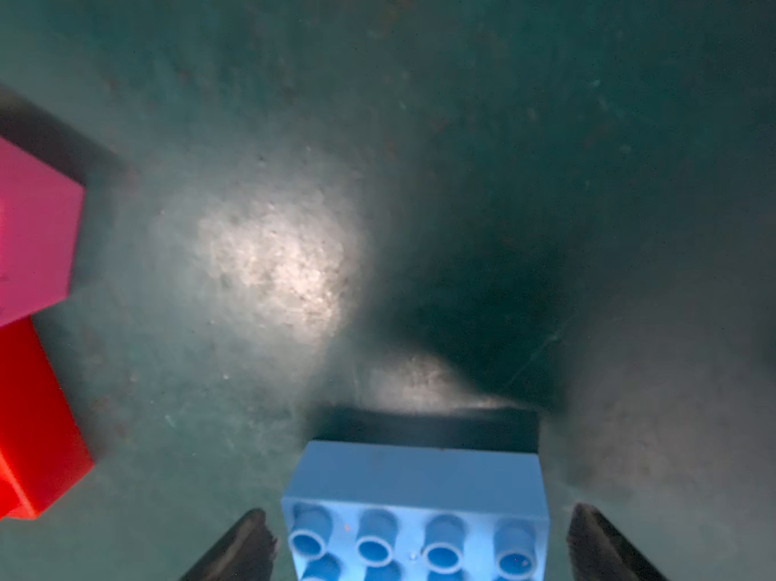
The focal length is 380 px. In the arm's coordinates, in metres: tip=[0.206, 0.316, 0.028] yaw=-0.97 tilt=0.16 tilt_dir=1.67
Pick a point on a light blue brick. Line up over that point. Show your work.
Light blue brick: at (418, 529)
Where the gripper would land: (412, 533)
Gap right in the image ≈ 0.001 m
Gap up in the image ≈ 0.007 m
Image right, in the arm's axes = (cos(yaw), sin(yaw)) = (cos(-0.97), sin(-0.97)) = (0.565, -0.825)
Image up, in the arm's axes = (-sin(yaw), cos(yaw)) = (0.825, 0.565)
Move = gap right × image right + gap up × image up = 0.001 × (0.565, -0.825) + 0.007 × (0.825, 0.565) = (0.006, 0.003) m
Target = tip + move = (0.206, 0.316) + (0.006, 0.003) = (0.212, 0.319) m
Length of the move = √(0.006² + 0.003²) = 0.007 m
Lined up before moving (within 0.02 m)? 0.007 < 0.02, so yes
